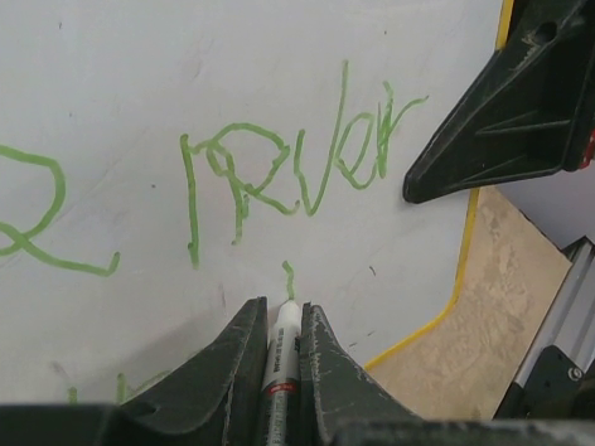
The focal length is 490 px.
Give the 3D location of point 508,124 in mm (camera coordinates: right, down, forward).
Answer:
(90, -42, 206)

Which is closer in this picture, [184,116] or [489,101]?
[184,116]

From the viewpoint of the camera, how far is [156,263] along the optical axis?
149mm

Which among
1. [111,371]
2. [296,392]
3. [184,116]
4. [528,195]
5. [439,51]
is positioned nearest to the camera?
[296,392]

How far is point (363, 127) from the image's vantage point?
0.176 meters

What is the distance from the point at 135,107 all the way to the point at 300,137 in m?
0.055

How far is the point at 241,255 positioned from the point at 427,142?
0.299 feet

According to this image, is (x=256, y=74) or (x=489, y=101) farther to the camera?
(x=489, y=101)

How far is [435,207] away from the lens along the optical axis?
0.223 meters

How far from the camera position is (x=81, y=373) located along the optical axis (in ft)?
0.491

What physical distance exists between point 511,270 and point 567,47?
0.413 metres

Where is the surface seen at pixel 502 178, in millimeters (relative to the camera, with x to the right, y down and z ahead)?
(91, -20, 216)

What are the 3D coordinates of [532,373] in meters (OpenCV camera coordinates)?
(0.240, 0.154, 0.489)

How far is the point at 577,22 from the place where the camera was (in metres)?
0.189

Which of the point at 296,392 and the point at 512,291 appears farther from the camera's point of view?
the point at 512,291

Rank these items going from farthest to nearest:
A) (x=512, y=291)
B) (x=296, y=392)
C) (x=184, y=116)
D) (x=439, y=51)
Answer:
(x=512, y=291) → (x=439, y=51) → (x=184, y=116) → (x=296, y=392)

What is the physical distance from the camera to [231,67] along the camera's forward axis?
5.41 inches

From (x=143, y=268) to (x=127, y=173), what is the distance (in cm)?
3.1

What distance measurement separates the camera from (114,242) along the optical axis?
13.8cm

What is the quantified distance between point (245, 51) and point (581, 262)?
62.4cm

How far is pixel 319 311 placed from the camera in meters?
0.133

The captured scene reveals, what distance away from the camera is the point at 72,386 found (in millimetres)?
150

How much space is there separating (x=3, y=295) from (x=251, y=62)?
9.0cm
